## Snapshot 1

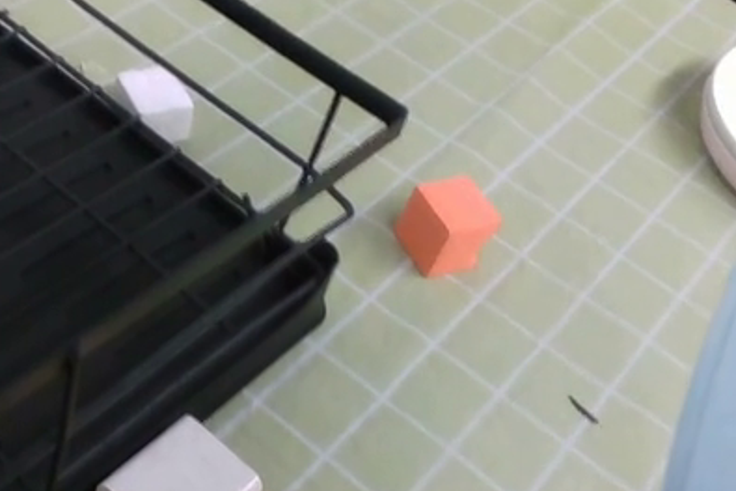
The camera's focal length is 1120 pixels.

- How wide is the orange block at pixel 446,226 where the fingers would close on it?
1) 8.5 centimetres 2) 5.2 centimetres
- 2)
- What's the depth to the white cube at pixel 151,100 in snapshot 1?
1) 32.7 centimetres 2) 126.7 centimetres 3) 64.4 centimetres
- 3)
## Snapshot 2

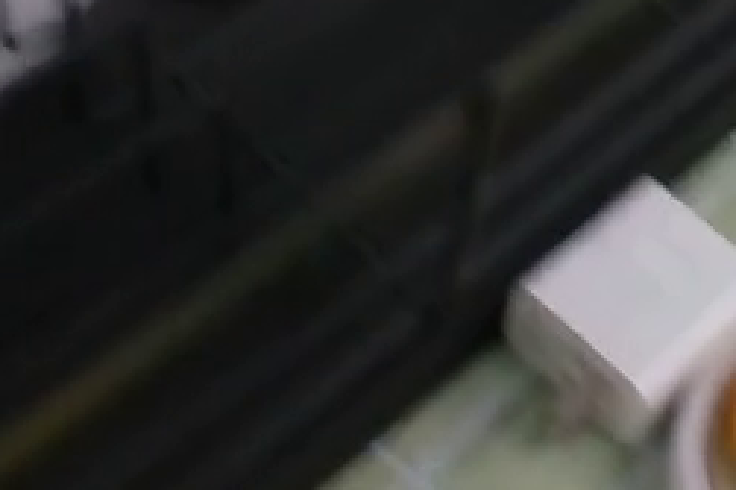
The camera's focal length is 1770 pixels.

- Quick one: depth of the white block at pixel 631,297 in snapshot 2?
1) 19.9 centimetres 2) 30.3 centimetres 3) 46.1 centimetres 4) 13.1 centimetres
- 3)
